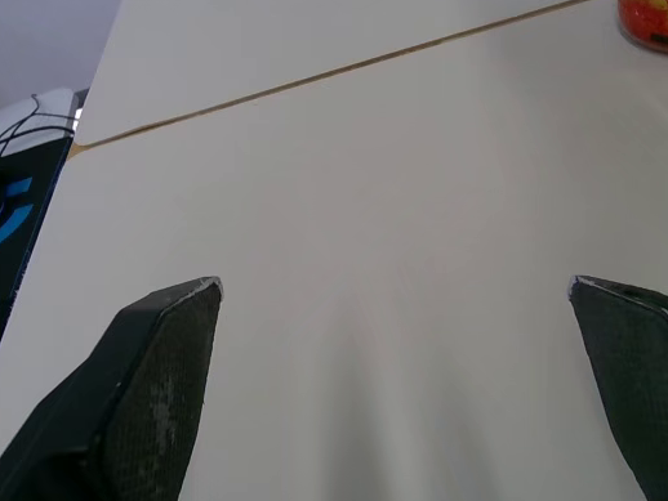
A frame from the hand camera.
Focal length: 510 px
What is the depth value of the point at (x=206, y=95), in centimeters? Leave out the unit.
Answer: 28.4
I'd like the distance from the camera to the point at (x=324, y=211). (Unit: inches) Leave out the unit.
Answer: 8.1
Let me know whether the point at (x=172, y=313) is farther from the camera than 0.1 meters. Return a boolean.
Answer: false
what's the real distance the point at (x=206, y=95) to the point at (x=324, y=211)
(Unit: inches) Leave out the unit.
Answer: 4.9
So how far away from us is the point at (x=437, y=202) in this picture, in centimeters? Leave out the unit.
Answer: 19.3
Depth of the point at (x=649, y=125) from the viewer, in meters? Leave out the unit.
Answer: 0.190
